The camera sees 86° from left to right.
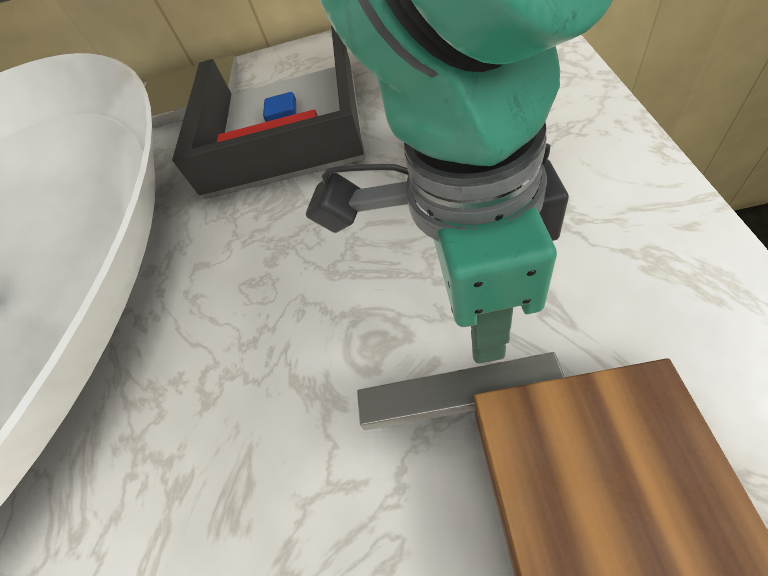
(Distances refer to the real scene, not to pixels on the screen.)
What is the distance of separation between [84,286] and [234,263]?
194 millimetres

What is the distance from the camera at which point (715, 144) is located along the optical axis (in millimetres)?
1180

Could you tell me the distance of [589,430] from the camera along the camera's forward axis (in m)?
0.275

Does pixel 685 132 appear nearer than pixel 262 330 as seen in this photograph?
No

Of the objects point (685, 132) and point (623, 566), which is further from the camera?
point (685, 132)

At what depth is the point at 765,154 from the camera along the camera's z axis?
123.6 cm

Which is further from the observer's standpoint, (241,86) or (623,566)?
(241,86)

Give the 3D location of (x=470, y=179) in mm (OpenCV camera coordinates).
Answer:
(36, -45, 169)

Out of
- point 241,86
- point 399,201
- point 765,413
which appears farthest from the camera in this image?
point 241,86

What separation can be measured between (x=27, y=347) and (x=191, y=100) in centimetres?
39.1

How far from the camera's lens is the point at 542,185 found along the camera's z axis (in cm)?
19.7

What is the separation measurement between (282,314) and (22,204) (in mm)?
530

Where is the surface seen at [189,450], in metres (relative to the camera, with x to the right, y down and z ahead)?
(-0.182, 0.152, 0.385)

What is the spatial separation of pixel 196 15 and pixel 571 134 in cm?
71.3

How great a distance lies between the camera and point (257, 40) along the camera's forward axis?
0.817 meters

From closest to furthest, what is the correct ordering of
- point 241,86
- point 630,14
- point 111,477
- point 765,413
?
point 765,413 → point 111,477 → point 241,86 → point 630,14

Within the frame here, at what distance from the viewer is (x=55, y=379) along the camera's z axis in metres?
0.327

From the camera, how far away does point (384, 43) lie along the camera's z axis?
127 millimetres

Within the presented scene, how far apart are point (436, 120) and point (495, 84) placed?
0.077ft

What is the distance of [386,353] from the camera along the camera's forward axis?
40.0cm

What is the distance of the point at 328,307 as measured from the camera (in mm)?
444

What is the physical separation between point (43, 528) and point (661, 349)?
56.9cm

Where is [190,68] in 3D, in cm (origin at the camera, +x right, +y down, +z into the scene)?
(-37.4, -42.4, 79.5)
